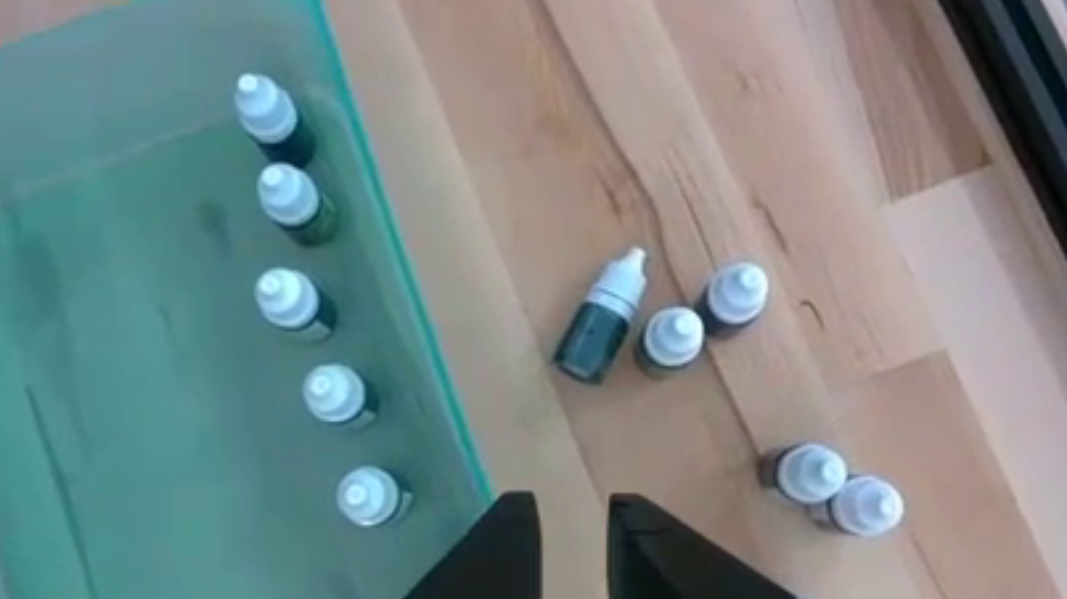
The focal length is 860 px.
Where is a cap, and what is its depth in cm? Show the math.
Position in the image: (266, 109)
Edges: (236, 81), (288, 133)
Apparent size = sqrt((288 - 236)^2 + (133 - 81)^2) = 74 px
Physical size: about 2.2 cm
Distance = focal length * physical size / apparent size = 860 * 2.2 / 74 = 25.6 cm
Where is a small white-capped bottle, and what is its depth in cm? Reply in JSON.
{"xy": [295, 306], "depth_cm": 27.1}
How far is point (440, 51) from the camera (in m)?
0.319
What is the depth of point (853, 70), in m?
0.311
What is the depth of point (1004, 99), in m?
0.304
